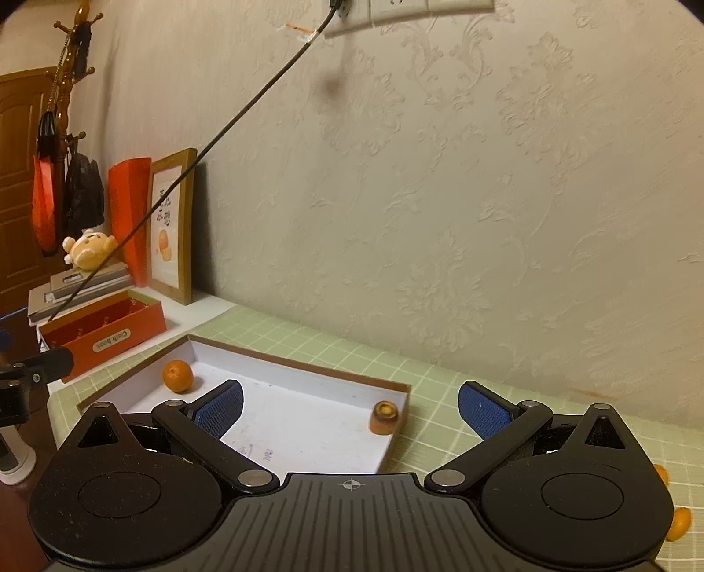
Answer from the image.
Prompt: Which sits closer to the camera, the surface at <289, 184> or the surface at <126, 166>, in this frame?
Response: surface at <289, 184>

Prompt: Say whether the surface at <117, 160> sits closer to the lens than the surface at <356, 269> does.
Response: no

Prompt: Let me know the depth of the surface at <537, 444>. I need it in inches. Leave out the unit.
Response: 3.0

